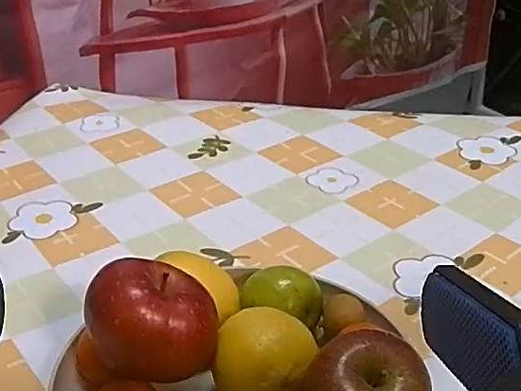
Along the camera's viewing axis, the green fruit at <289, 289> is 15 inches out.
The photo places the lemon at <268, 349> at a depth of 13 inches.
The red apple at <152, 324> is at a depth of 13 inches.
